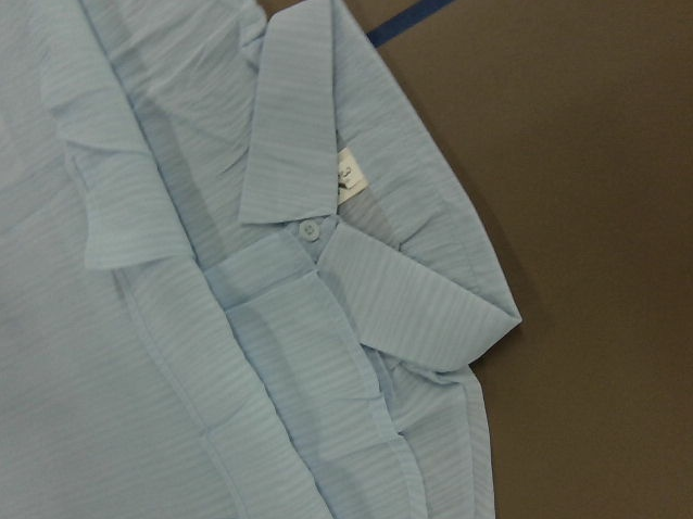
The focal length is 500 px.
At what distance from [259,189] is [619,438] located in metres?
0.228

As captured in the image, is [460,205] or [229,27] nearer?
[460,205]

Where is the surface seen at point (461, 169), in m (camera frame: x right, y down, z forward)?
(0.059, -0.046, 0.259)

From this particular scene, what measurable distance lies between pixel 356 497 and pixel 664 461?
15.6 cm

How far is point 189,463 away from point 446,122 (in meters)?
0.250

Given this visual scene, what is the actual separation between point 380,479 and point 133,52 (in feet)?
0.965

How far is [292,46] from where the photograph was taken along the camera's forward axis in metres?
0.277

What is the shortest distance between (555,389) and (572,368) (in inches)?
0.53

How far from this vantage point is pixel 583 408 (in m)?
0.246

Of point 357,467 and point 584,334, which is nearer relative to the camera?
point 584,334

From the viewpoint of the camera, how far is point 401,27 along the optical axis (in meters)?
0.264

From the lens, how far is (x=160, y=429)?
0.314 m

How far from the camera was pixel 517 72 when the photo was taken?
0.249m

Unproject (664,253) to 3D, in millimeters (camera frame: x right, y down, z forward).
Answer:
(149, -3, 234)

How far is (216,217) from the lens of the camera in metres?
0.302

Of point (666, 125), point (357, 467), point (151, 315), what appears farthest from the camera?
point (151, 315)

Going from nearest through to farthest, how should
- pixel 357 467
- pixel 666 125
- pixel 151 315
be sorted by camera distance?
pixel 666 125
pixel 357 467
pixel 151 315

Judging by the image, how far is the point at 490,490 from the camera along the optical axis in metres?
0.260

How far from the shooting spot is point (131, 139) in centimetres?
30.7

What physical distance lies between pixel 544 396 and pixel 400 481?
0.293 ft

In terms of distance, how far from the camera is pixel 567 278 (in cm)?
24.6

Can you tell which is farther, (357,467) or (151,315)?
(151,315)

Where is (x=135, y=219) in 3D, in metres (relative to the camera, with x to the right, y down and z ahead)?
(-0.129, -0.024, 0.307)
